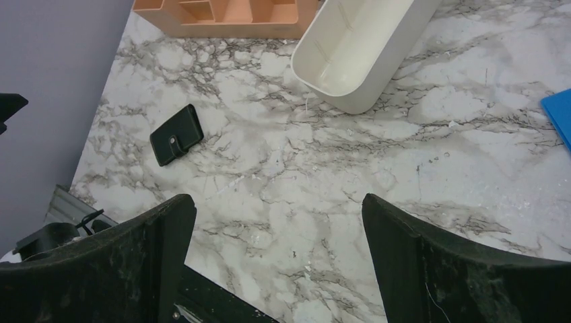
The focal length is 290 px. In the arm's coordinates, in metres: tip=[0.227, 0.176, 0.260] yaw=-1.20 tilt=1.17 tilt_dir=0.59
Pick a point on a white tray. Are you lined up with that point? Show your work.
White tray: pixel (359, 38)
Where the gripper would land if lowered vertically: (372, 221)
Gap right in the picture ≈ 0.003 m
Gap up in the picture ≈ 0.254 m
Picture right, in the arm's axes = (cos(yaw), sin(yaw)) = (cos(-1.20), sin(-1.20)) = (0.362, -0.932)
Picture up, in the arm's axes = (-sin(yaw), cos(yaw)) = (0.932, 0.362)
Move = gap right × picture right + gap up × picture up = 0.003 × (0.362, -0.932) + 0.254 × (0.932, 0.362) = (0.238, 0.089) m
New position = tip + move = (0.227, 0.176) + (0.238, 0.089) = (0.465, 0.265) m
Distance to move = √(0.238² + 0.089²) = 0.254 m
Lined up (within 0.02 m)? 0.254 ≥ 0.02, so no
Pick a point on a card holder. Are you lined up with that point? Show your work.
Card holder: pixel (177, 134)
Where the gripper would land if lowered vertically: (372, 221)
Gap right in the picture ≈ -0.326 m
Gap up in the picture ≈ 0.159 m
Picture right, in the arm's axes = (cos(yaw), sin(yaw)) = (cos(-1.20), sin(-1.20)) = (0.362, -0.932)
Picture up, in the arm's axes = (-sin(yaw), cos(yaw)) = (0.932, 0.362)
Move = gap right × picture right + gap up × picture up = -0.326 × (0.362, -0.932) + 0.159 × (0.932, 0.362) = (0.030, 0.361) m
New position = tip + move = (0.227, 0.176) + (0.030, 0.361) = (0.257, 0.537) m
Distance to move = √(0.030² + 0.361²) = 0.362 m
Lined up (within 0.02 m)? 0.362 ≥ 0.02, so no
